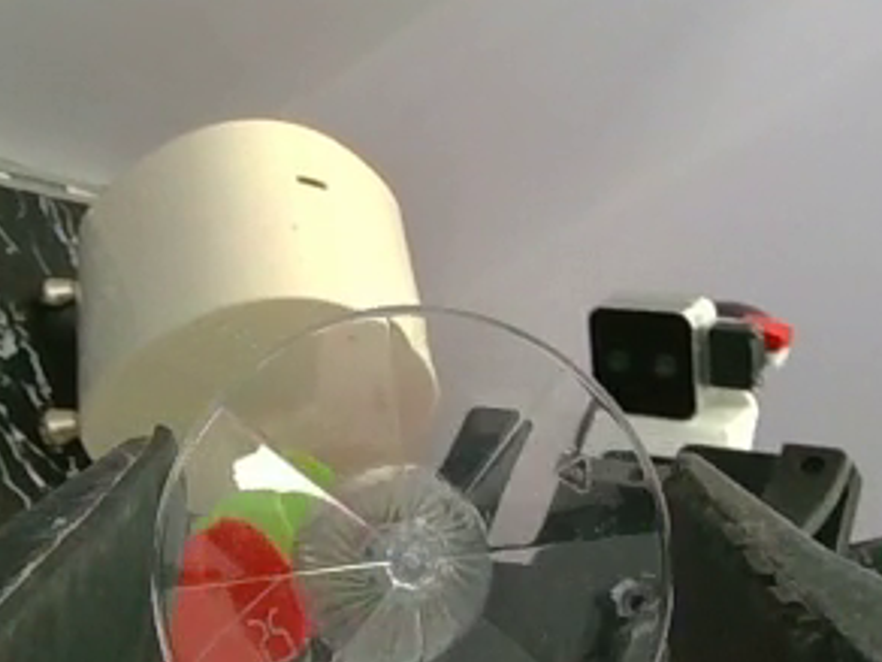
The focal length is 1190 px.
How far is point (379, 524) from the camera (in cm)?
14.1
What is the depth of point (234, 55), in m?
0.98
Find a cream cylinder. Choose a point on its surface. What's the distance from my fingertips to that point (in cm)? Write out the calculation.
Where the fingertips would meet: pixel (413, 458), depth ≈ 14.9 cm
Cream cylinder: pixel (252, 231), depth ≈ 75.2 cm
Forward = object depth - fingertip depth = 75.2 - 14.9 = 60.3 cm
Right of the fingertips ≈ -11.0 cm
Down from the fingertips ≈ -6.7 cm
Distance = sqrt(forward^2 + right^2 + down^2) = sqrt(60.3^2 + (-11.0)^2 + (-6.7)^2) = 61.7 cm
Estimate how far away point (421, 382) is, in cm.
14.6
